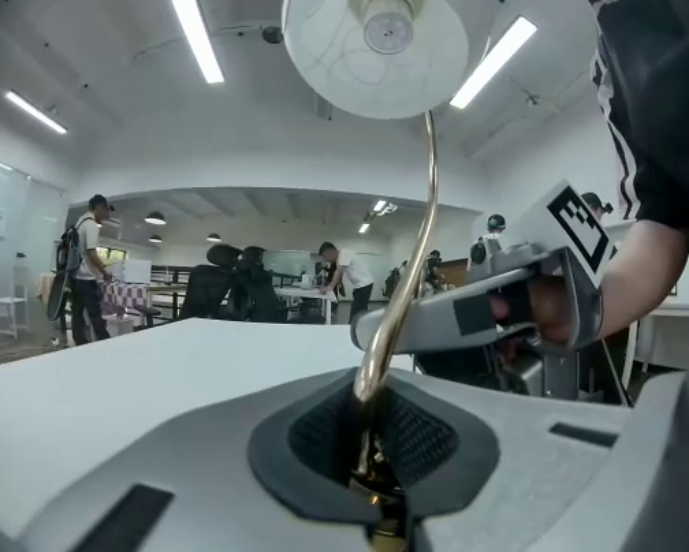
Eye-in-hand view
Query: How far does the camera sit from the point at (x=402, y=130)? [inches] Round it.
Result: 109 in
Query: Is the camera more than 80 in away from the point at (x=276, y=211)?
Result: Yes
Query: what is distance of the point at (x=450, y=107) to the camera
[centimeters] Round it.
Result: 201 cm
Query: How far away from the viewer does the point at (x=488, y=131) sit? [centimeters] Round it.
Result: 223 cm
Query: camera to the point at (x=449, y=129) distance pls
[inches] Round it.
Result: 100 in
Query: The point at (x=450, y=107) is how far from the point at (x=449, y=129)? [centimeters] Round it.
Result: 59 cm
